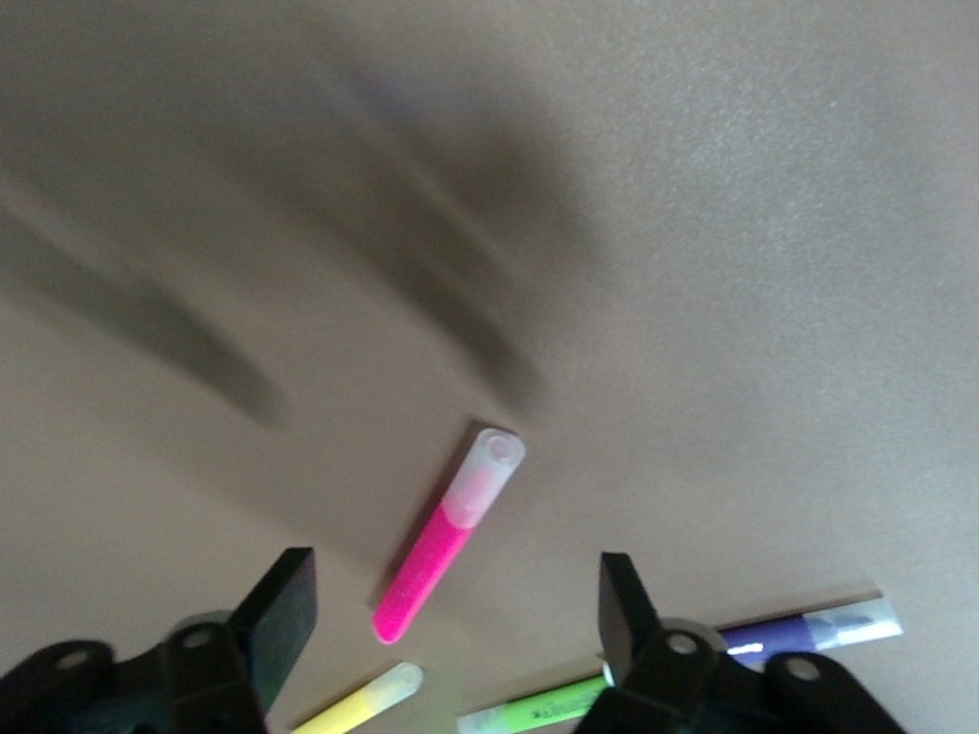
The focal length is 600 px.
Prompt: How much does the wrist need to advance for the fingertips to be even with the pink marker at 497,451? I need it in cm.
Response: The pink marker at 497,451 is 2.0 centimeters ahead.

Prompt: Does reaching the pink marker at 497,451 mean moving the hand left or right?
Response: That's right.

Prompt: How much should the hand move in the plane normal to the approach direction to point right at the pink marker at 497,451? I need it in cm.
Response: Go 1.2 centimeters right and 3.7 centimeters up.

